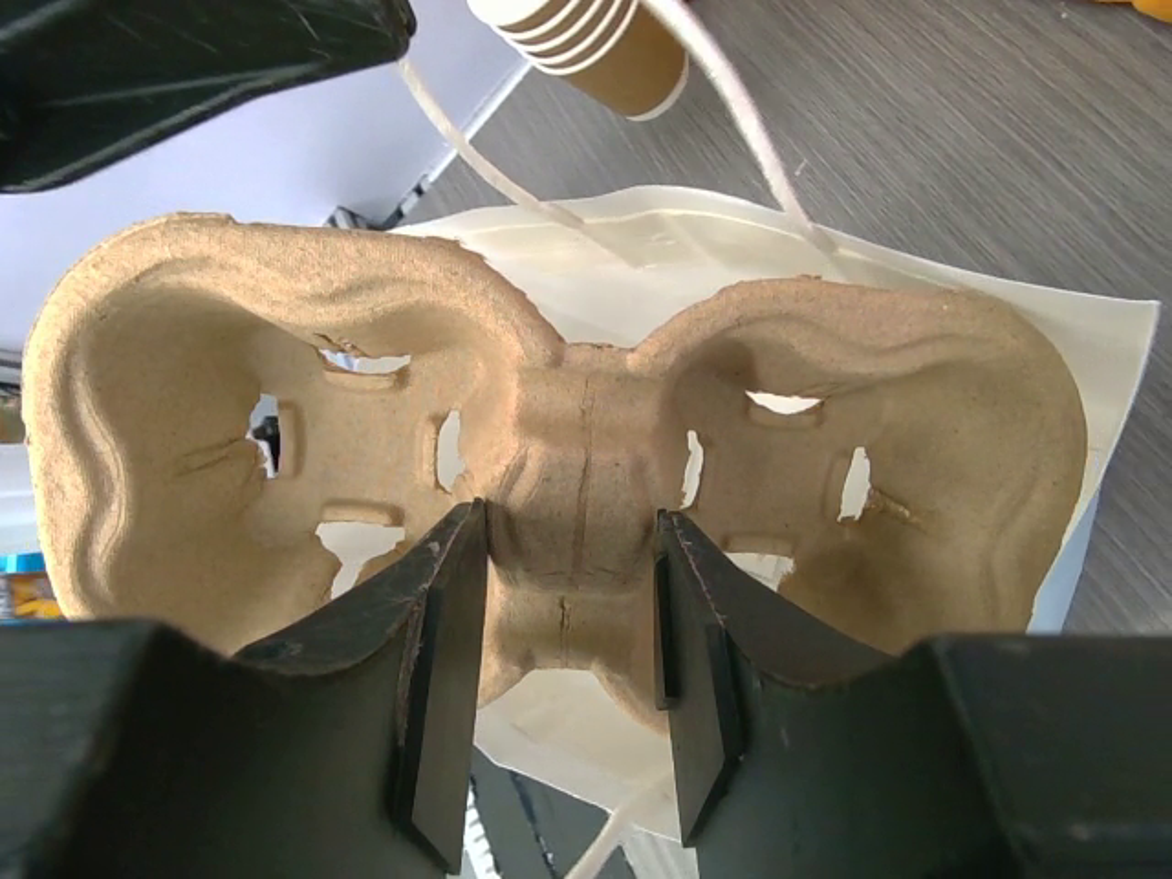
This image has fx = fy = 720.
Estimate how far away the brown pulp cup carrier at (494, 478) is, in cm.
14.5
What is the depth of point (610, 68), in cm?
43.7
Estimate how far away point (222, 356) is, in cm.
15.9
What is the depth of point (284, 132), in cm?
61.6
